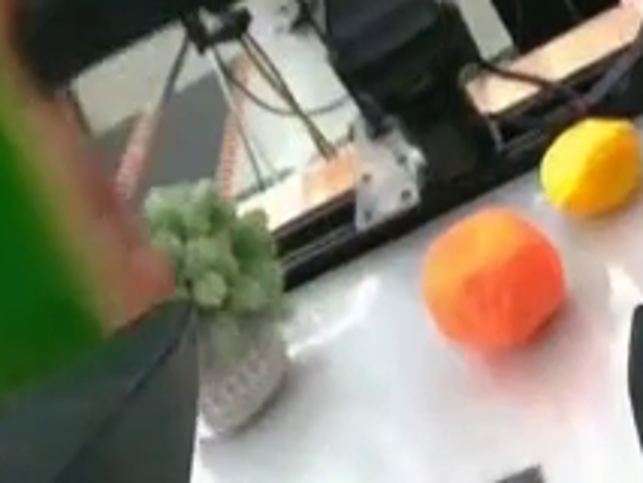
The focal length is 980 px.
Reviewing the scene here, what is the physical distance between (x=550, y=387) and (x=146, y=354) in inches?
17.03

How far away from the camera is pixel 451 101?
0.656m

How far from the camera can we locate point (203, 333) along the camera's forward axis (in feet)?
1.858

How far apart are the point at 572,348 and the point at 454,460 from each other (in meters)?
0.084

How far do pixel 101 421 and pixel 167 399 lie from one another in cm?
1.5

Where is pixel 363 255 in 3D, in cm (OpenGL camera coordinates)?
(3.0, -0.9, -70.0)

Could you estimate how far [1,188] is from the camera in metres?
0.143

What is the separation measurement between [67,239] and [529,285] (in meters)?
0.396

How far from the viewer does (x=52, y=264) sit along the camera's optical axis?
0.150 m

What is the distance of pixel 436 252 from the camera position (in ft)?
1.798

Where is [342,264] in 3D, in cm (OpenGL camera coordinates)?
(1.5, -1.5, -70.5)

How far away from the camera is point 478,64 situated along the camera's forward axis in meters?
0.655

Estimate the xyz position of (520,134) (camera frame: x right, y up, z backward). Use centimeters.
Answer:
(14.1, 7.6, -68.7)

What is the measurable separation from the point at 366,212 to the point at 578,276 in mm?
193

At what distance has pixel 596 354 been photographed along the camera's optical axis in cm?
49.6

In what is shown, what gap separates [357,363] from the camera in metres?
0.604

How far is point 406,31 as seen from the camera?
1.991 ft
